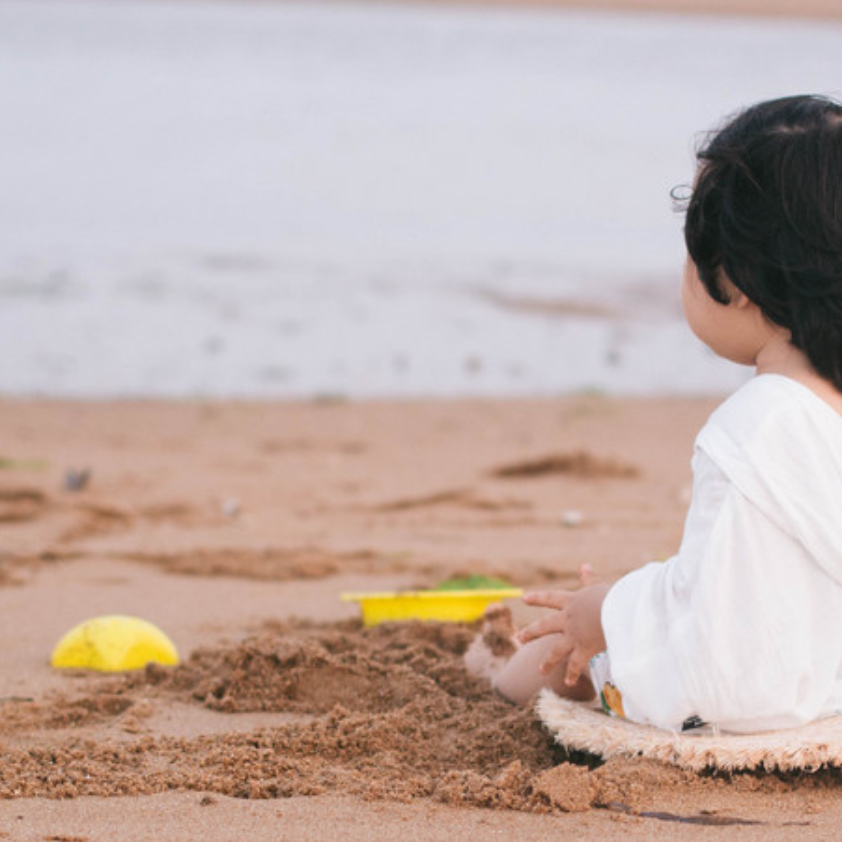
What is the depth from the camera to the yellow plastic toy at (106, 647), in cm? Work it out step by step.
Opposite edges: (51, 653), (178, 653)
True size across the view ≈ 27.7 cm
Size in pixels = 178 - 51 = 127 px
Focal length ≈ 1530 px
Distance = focal length · true size / size in pixels = 1530 · 27.7 / 127 = 333.7 cm
